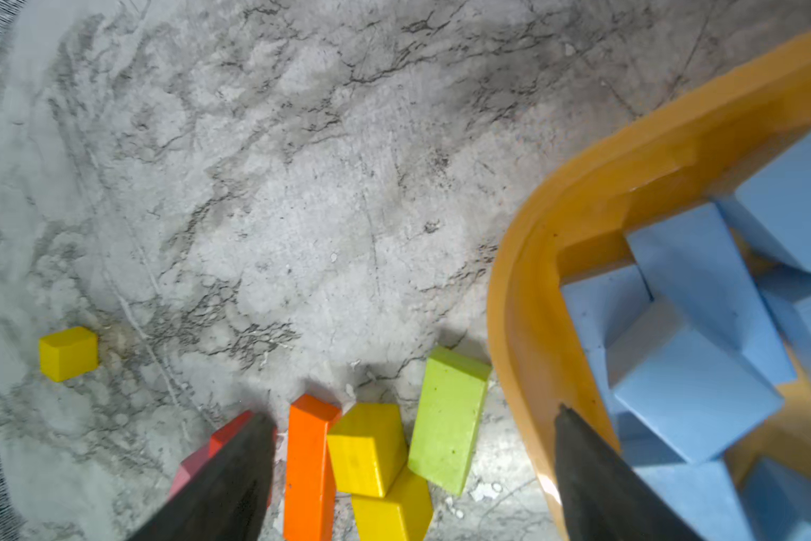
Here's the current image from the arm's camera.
Query: Suppose the image is mirrored top-to-bottom; is the blue block located at (688, 258) then positioned higher in it than the blue brick located at (808, 523)?
A. yes
B. no
Result: B. no
Query: If the small yellow cube located at (69, 349) is tapped gently on its right side as the camera sees it, so it shifts a bit, are the blue brick located at (808, 523) and the small yellow cube located at (69, 349) closer together or further apart afterwards?
A. further apart
B. closer together
Result: A. further apart
Query: When shrinking the frame from the left edge only, which survives the crop longest, the small yellow cube located at (69, 349) or the blue brick located at (808, 523)?
A. the small yellow cube
B. the blue brick
Result: B. the blue brick
Query: In a camera frame with z pointing forward, is the z-offset from the blue brick located at (808, 523) to the small yellow cube located at (69, 349) positive or negative?
A. negative
B. positive
Result: B. positive
Query: If the two were slid sideways, each keeping its distance from the camera, until they overlapped in the picture, which of the blue block located at (688, 258) or the small yellow cube located at (69, 349) would be on top?
A. the blue block
B. the small yellow cube
Result: A. the blue block
